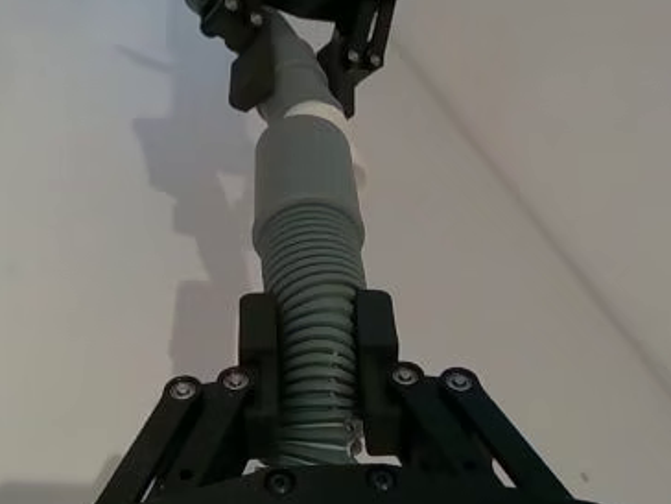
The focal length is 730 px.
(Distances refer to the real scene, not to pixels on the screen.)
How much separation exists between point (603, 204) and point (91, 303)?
0.500m

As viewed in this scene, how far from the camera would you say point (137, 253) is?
346mm

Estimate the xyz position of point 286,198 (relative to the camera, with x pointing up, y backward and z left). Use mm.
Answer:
(14, -187, 13)

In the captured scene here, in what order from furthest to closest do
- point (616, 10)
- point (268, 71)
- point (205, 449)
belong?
point (616, 10) > point (268, 71) > point (205, 449)

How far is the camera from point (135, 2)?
0.536 m

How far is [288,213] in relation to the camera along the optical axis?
0.610 ft

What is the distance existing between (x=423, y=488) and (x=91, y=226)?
10.31 inches

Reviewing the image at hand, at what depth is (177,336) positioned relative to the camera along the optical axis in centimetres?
32.0

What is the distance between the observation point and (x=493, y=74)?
29.81 inches

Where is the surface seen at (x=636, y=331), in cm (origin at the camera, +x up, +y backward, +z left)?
(-6.7, -63.4, -25.5)

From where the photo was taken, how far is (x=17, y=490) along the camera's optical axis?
226mm

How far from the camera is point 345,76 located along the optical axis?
269 mm

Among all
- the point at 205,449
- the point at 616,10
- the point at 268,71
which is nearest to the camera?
the point at 205,449

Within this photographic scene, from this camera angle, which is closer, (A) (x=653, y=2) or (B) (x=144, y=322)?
(B) (x=144, y=322)

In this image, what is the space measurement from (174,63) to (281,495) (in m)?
0.434

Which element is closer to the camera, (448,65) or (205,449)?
(205,449)

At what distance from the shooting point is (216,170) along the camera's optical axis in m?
0.437

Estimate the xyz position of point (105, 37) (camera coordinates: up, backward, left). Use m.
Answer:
(0.146, -0.478, 0.156)

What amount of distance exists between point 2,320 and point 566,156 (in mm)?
554

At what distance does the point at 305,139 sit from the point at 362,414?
0.080m

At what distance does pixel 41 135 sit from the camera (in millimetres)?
370

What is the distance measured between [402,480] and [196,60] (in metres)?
0.456

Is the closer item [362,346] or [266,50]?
[362,346]
